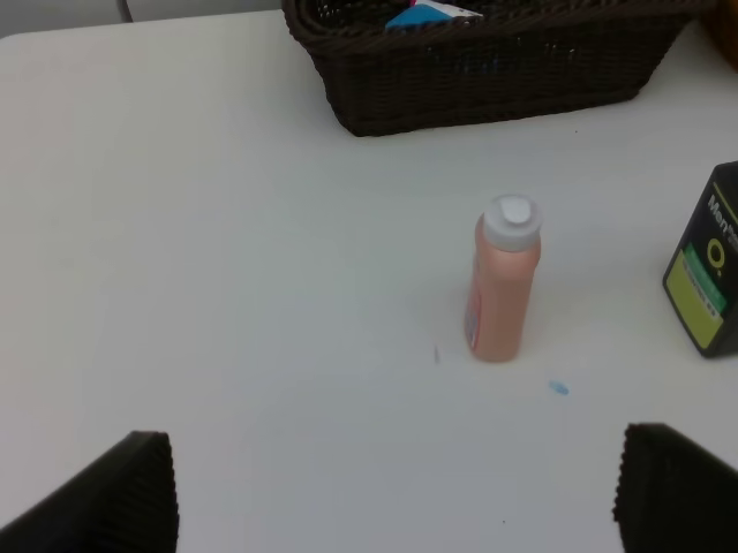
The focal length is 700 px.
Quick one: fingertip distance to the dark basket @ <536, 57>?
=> 17.0 inches away.
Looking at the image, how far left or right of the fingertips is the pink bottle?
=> About 2.5 inches to the right.
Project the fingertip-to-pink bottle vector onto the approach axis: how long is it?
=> 8.7 inches ahead.
